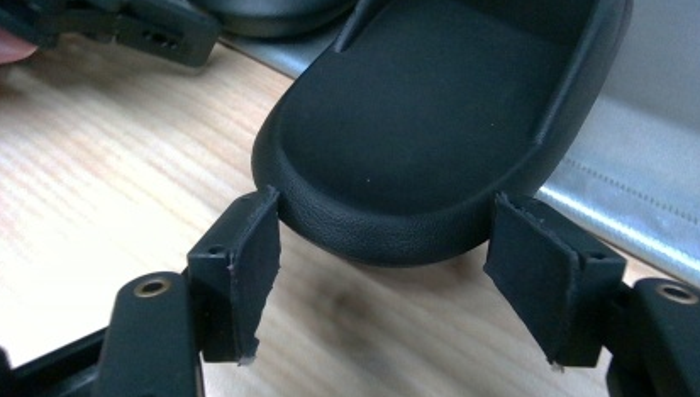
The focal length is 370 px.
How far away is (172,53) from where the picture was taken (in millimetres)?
162

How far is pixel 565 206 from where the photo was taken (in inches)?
5.77

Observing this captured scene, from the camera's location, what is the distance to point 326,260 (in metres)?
0.135

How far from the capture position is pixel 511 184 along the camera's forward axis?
9.7 centimetres

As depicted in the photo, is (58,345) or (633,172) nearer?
(58,345)

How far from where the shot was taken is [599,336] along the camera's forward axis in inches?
2.69

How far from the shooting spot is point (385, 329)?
0.122 m

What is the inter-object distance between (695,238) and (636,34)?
139 mm

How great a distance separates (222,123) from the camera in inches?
6.66

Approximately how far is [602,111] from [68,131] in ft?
0.821

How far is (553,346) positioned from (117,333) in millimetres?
76

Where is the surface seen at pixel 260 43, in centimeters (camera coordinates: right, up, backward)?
(-4.6, 8.0, -18.9)

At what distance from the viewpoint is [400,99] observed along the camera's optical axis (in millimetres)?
127

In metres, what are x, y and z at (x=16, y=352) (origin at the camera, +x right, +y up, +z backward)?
(-0.104, -0.048, -0.114)

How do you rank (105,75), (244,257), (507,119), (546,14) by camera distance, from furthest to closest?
(105,75) > (546,14) > (507,119) > (244,257)

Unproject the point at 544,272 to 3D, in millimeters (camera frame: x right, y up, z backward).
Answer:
(38, -15, -72)

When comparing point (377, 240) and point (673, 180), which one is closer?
point (377, 240)

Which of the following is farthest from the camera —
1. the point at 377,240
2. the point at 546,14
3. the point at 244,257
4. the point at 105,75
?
the point at 105,75

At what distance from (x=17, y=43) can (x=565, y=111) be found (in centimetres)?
18.6

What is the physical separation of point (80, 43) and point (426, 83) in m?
0.188

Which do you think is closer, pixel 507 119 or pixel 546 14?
pixel 507 119

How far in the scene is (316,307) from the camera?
125mm

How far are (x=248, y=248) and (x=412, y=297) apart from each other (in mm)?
75
